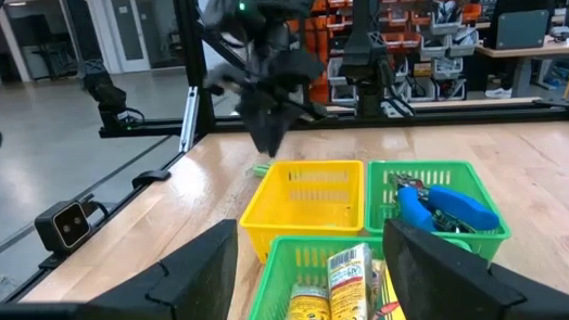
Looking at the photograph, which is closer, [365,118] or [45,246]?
[45,246]

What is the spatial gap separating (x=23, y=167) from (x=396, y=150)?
3619 millimetres

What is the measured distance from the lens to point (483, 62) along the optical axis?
2257 mm

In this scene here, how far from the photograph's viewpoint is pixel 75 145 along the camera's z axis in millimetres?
3552

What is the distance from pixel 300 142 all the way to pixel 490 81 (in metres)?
2.076

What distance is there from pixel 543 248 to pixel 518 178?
162 mm

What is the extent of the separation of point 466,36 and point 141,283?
8.218ft

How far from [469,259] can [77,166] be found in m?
3.494

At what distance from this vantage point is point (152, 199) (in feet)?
1.736

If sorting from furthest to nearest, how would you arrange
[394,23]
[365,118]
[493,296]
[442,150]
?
1. [394,23]
2. [365,118]
3. [442,150]
4. [493,296]

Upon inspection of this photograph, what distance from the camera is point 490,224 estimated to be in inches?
11.33

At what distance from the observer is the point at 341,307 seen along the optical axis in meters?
0.242

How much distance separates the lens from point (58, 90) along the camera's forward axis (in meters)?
4.887

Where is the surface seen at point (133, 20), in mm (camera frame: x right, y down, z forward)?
(-1939, -1789, 4486)

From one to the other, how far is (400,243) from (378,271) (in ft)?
0.633

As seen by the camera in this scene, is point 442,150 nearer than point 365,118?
Yes

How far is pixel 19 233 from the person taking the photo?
2063 millimetres

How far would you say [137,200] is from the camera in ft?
1.739

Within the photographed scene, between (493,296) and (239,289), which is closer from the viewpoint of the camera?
(493,296)

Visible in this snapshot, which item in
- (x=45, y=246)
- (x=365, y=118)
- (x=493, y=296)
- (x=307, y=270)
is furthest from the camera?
(x=365, y=118)

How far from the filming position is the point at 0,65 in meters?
4.401

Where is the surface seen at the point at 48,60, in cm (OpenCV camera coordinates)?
(-309.6, -130.9, 452.8)

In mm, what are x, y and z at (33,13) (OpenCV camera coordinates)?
(-3147, -1835, 4334)
